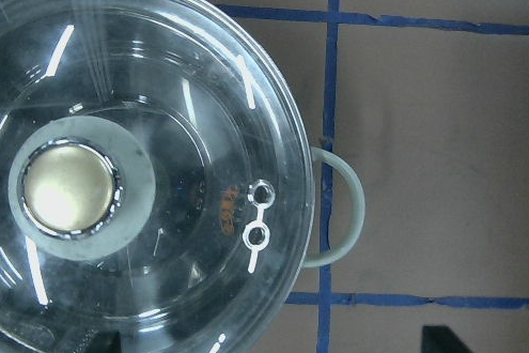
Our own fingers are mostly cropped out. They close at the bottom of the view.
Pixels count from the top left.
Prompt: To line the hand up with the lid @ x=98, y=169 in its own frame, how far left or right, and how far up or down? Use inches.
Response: left by 2.7 in, up by 1.8 in

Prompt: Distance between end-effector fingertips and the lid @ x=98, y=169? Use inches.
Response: 4.1 in

